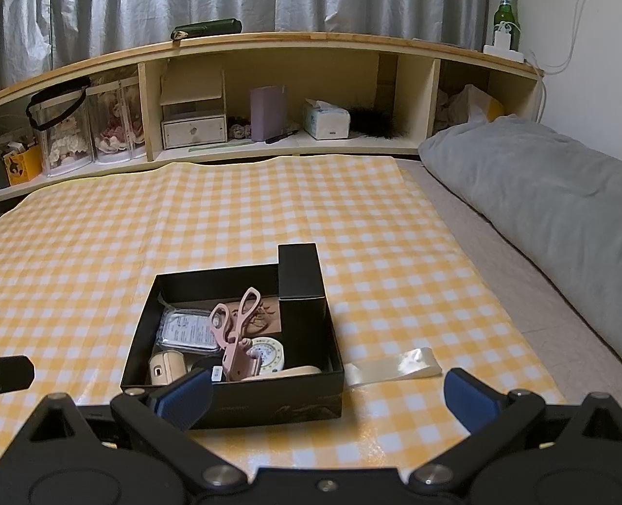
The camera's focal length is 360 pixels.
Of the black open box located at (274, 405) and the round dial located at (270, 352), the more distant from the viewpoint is the round dial.
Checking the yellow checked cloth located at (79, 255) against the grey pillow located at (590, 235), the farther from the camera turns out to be the yellow checked cloth.
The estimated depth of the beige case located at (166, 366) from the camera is 12.6 inches.
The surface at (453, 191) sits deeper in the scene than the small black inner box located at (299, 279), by 15.1 inches.
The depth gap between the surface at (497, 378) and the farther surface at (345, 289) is 5.5 inches.
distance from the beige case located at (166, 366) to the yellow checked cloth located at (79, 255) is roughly 14.1 inches
